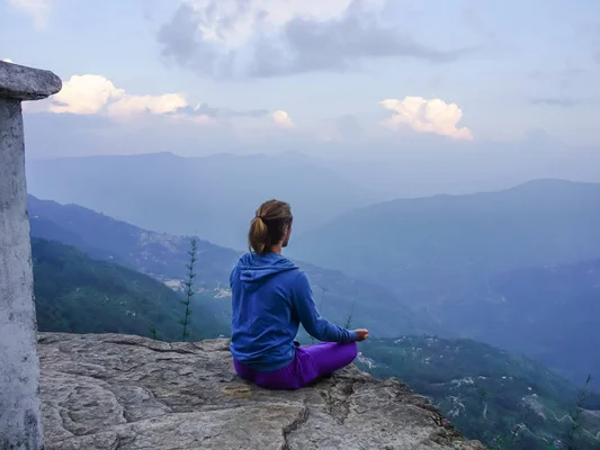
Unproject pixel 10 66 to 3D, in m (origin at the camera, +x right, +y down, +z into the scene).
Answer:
(-1.47, -0.81, 2.60)

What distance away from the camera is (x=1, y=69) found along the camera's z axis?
2.55 m

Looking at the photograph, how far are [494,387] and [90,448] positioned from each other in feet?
166

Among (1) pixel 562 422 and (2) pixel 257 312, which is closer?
(2) pixel 257 312

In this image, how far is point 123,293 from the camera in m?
55.3

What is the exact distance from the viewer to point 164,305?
5608 centimetres

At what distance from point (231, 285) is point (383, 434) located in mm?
1768

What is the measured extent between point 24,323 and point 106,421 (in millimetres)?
1330

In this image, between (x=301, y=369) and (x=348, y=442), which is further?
(x=301, y=369)

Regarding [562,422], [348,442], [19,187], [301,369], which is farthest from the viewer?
[562,422]

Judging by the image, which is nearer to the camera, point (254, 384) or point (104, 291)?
point (254, 384)

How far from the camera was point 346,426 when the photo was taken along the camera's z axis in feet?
12.9

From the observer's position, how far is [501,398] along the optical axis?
4341 centimetres

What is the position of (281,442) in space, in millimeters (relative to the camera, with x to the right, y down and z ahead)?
(-125, 1520, 3523)

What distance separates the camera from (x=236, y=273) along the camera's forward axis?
4.46 meters

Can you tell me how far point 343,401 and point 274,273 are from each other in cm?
135

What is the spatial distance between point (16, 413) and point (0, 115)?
5.38 feet

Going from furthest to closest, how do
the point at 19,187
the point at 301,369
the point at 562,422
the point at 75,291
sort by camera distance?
the point at 75,291
the point at 562,422
the point at 301,369
the point at 19,187

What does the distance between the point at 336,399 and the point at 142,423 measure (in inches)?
65.4

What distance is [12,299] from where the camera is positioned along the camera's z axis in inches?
109

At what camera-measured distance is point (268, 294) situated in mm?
4198

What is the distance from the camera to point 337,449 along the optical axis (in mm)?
3548

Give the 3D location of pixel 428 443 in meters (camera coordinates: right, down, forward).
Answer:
(0.97, 1.65, 3.78)
